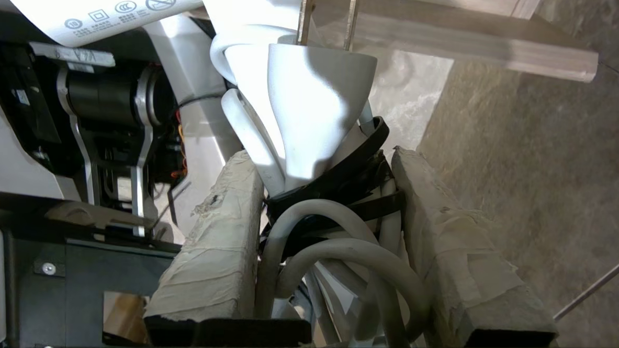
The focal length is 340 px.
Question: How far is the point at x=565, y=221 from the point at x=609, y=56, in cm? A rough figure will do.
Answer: 17 cm

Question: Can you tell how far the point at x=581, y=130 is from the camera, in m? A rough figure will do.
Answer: 0.34 m

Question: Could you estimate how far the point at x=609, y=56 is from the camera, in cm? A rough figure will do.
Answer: 32 cm

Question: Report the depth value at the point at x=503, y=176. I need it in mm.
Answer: 466 mm

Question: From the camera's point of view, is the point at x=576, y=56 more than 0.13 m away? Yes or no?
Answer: Yes

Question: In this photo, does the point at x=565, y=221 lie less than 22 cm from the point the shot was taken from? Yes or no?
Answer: No

